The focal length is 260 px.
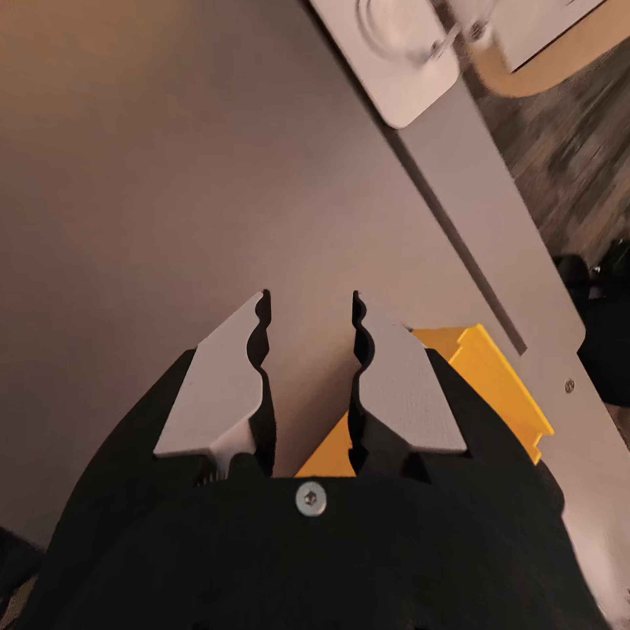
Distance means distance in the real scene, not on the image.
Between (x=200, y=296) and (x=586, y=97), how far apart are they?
271.6cm

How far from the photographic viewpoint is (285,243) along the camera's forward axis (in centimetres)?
31.3

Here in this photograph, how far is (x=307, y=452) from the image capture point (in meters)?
0.34

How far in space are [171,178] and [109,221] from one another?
0.07m

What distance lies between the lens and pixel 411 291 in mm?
384

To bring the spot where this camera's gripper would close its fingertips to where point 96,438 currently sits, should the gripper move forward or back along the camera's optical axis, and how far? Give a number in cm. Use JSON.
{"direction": "forward", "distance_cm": 10.3}

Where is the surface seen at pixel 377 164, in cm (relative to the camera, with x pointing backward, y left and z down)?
(-35.3, -8.3, -20.0)

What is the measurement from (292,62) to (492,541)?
0.42m

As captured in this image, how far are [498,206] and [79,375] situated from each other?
609 mm

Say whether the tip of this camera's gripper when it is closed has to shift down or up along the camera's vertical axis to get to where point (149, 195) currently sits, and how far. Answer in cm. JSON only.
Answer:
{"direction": "up", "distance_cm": 10.4}

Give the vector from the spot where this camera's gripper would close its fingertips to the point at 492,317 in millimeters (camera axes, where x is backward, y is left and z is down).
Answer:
(-295, -301, 19)

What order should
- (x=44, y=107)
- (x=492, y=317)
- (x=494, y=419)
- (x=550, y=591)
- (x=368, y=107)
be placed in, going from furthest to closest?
(x=492, y=317), (x=368, y=107), (x=44, y=107), (x=494, y=419), (x=550, y=591)

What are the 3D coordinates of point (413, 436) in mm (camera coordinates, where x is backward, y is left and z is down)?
(-65, -24, 30)

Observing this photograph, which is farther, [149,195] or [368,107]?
[368,107]

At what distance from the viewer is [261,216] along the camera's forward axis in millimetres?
302

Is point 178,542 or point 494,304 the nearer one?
point 178,542

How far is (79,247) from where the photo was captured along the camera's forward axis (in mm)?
244

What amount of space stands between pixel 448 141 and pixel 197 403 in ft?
1.60

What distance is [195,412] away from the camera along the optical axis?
0.07 metres

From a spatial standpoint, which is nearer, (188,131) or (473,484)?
(473,484)

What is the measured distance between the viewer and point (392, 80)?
0.35 meters

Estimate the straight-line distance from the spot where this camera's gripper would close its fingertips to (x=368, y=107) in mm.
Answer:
330

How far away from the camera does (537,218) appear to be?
5.129 feet

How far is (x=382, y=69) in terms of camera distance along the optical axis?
34.4 centimetres

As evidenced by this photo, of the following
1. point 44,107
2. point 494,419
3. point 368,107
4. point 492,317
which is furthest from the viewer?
point 492,317

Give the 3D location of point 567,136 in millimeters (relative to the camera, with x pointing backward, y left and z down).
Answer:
(-1640, -1569, -1109)

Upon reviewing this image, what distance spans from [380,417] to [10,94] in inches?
14.88
